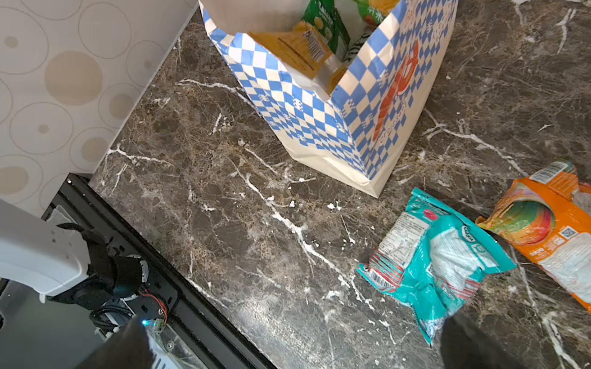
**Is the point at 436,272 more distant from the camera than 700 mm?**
No.

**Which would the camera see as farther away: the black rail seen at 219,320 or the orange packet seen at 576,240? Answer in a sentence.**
The black rail is farther.

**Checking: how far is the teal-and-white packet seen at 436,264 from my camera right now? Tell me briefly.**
Close to 364 mm.

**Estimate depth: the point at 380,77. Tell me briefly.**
Roughly 241 mm from the viewpoint.

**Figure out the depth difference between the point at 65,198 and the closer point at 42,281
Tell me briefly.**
About 291 mm.

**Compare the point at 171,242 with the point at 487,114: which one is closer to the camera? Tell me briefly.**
the point at 487,114

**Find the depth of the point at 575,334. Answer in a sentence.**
I'd say 336 mm.

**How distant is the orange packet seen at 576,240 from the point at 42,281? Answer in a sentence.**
The distance is about 594 mm.

